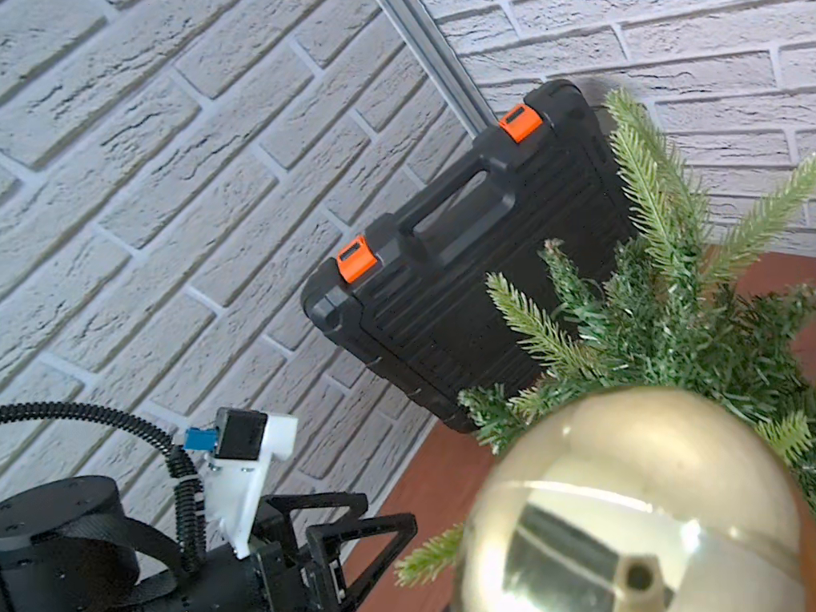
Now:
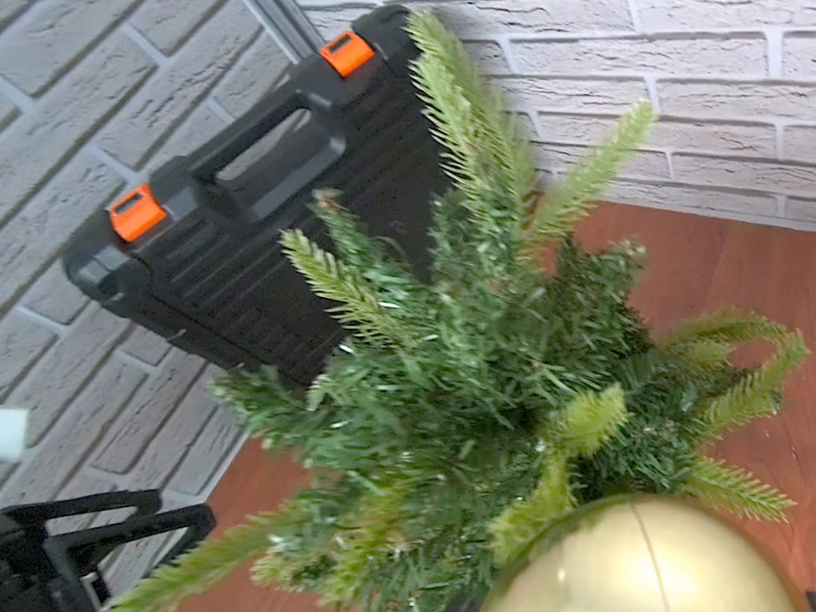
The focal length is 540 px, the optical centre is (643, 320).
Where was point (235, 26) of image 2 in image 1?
[427, 104]
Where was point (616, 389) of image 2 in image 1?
[799, 416]
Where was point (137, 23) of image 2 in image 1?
[359, 108]
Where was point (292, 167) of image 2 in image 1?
[472, 220]
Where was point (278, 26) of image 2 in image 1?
[458, 102]
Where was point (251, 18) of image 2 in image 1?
[438, 97]
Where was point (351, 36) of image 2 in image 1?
[524, 108]
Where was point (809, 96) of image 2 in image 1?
out of view
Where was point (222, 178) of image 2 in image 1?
[417, 230]
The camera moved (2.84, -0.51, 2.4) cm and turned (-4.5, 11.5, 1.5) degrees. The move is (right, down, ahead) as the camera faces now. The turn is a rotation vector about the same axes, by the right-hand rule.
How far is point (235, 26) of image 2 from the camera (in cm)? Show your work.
In image 1: (427, 104)
Lens distortion: small, but non-square pixels can throw off triangulation
Depth ≈ 65.5 cm
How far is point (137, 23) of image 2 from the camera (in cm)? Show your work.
In image 1: (359, 108)
Lens distortion: small, but non-square pixels can throw off triangulation
Depth ≈ 57.5 cm
